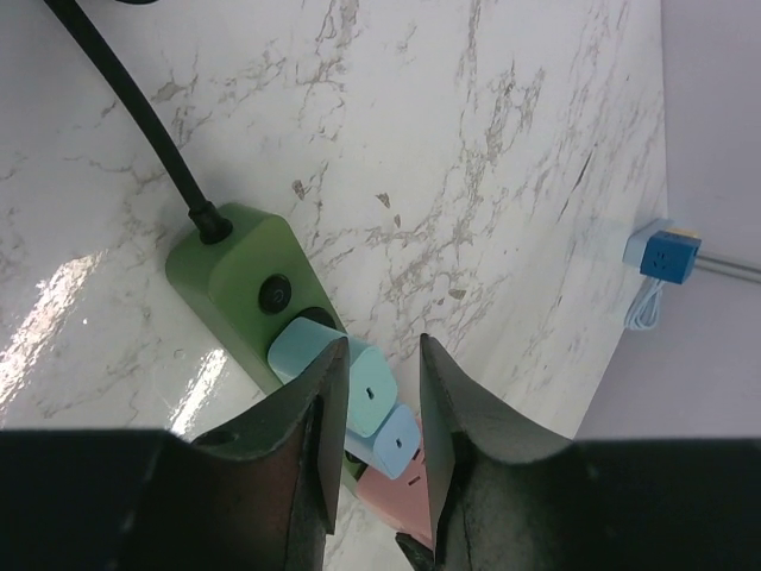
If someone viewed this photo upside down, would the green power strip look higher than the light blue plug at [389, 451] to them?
No.
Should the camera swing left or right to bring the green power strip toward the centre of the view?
Left.
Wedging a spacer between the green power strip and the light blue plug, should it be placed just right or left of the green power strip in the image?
Right.
